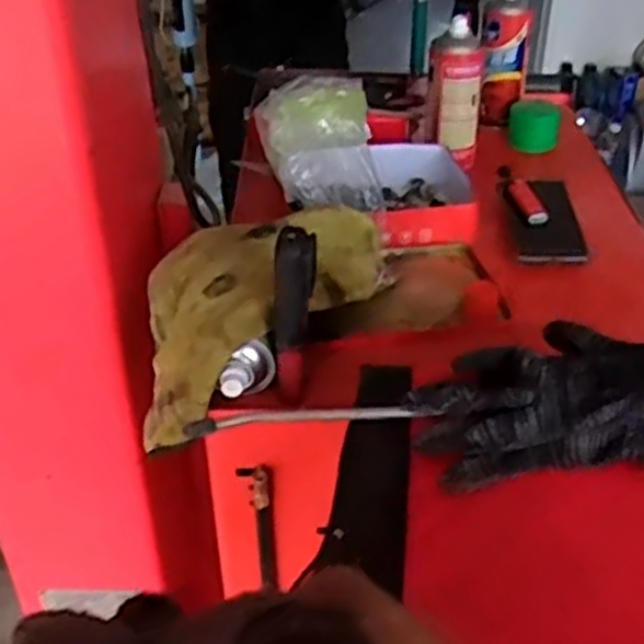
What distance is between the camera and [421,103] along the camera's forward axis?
109.3 cm

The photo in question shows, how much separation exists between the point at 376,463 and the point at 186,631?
414mm

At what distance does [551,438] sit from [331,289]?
10.03 inches

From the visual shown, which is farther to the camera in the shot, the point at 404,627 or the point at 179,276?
the point at 179,276

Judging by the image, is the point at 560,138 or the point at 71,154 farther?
the point at 560,138

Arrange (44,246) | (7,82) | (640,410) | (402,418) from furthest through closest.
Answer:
(44,246) > (7,82) > (402,418) > (640,410)

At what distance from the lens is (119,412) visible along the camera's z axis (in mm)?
871

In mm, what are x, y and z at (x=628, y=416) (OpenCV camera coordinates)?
(201, 62, 562)

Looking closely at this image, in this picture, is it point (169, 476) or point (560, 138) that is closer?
point (169, 476)

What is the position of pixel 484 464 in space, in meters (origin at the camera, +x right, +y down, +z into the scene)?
(0.106, 0.093, 0.563)

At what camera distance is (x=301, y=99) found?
0.882m

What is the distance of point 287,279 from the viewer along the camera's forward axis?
2.164 ft

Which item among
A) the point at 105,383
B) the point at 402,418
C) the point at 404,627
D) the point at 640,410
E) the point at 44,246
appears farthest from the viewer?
the point at 105,383

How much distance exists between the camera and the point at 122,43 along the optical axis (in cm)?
78.6

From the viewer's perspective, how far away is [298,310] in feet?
2.217

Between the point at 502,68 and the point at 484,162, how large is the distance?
0.402ft

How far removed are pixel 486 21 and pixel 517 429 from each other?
725 mm

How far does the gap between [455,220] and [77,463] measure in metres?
0.469

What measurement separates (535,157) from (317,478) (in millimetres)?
598

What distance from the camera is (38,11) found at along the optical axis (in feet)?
2.128

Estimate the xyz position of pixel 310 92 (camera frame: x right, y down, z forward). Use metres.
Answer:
(-0.011, -0.231, 0.881)

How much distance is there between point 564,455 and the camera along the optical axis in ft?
1.851

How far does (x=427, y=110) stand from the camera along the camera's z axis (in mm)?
1045
